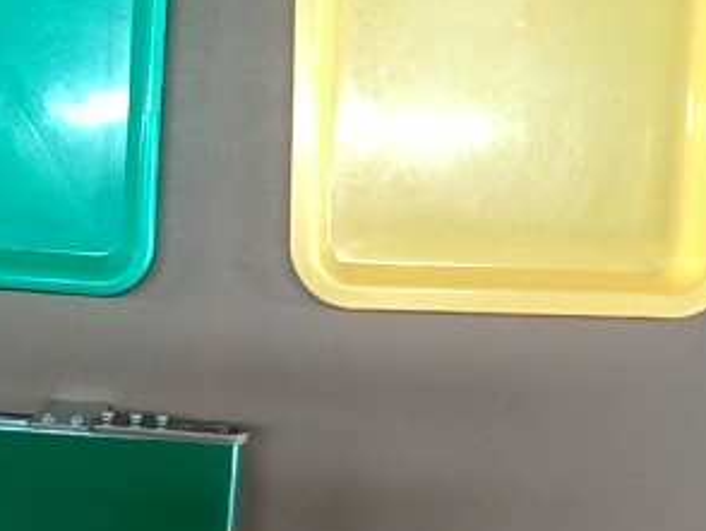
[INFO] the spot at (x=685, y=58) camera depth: 56.6 centimeters
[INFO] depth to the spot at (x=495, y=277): 56.0 centimeters
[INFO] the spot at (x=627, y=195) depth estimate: 57.0 centimeters
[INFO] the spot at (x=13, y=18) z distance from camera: 54.0 centimeters
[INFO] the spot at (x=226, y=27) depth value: 55.0 centimeters
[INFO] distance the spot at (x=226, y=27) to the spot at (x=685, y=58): 27.4 centimeters
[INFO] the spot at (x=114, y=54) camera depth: 54.5 centimeters
